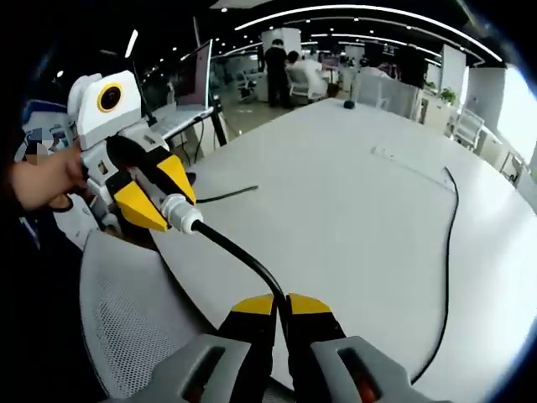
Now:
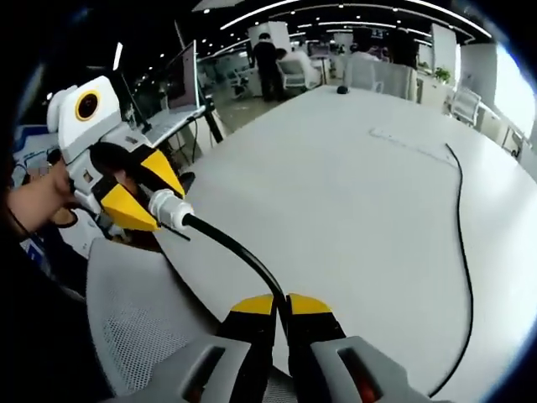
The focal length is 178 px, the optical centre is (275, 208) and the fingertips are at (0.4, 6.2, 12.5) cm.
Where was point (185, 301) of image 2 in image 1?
[177, 301]
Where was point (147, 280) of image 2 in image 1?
[141, 277]
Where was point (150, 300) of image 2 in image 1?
[143, 298]
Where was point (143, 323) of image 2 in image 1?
[136, 321]
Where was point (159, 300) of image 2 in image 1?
[152, 298]
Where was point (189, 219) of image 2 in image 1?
[197, 224]
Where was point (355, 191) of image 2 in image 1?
[353, 208]
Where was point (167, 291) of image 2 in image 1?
[160, 290]
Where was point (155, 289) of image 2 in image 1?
[149, 287]
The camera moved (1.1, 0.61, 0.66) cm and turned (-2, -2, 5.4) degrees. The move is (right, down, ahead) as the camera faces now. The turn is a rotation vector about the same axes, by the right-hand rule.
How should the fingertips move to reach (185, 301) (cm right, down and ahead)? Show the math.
Same point in image 1: (177, 301)
Lens distortion: too large to triangulate
Estimated depth ≈ 25.1 cm
Right of the camera ≈ -15.7 cm
Down from the camera ≈ 16.3 cm
From the fingertips = (right, down, depth) - fingertips = (-15.7, 16.3, 25.1) - (0.4, 6.2, 12.5) = (-16.1, 10.1, 12.6) cm
Is that point where the fingertips would close? no
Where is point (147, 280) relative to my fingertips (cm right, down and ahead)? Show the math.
Same point in image 1: (141, 277)
Lens distortion: significant, but it mostly cancels in the depth
With the camera's turn undone = (141, 277) rotated by (2, 2, -5.4) degrees = (159, 280)
Parallax in x = 159 - 147 = 12 px
Pixels from centre = 159 - 275 = -116 px
Depth = (focal length · move right - pixels from centre · move ahead) / parallax = (178 · 1.1 - (-116) · 0.66) / 12 = (195.8 - (-76.56)) / 12 = 272.36 / 12 = 22.7 cm
Right of the camera ≈ -21.9 cm
Down from the camera ≈ 12.1 cm
From the fingertips = (right, down, depth) - fingertips = (-21.9, 12.1, 22.7) - (0.4, 6.2, 12.5) = (-22.3, 5.9, 10.2) cm
Is that point where the fingertips would close? no
